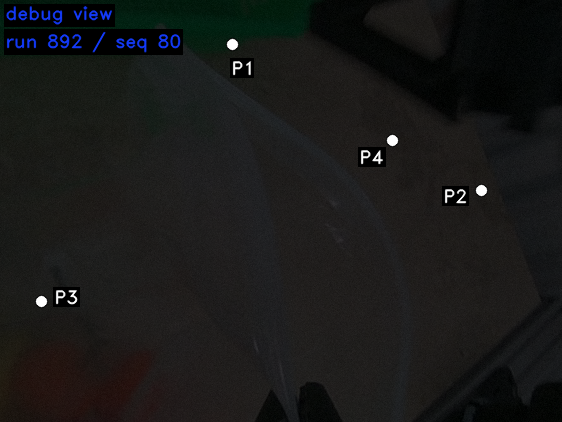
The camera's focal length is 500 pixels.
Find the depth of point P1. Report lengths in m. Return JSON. {"answer_m": 0.463}
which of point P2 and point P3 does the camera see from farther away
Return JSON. {"answer": "point P2"}
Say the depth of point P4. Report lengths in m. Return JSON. {"answer_m": 0.608}
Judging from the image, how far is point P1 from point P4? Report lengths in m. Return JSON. {"answer_m": 0.241}
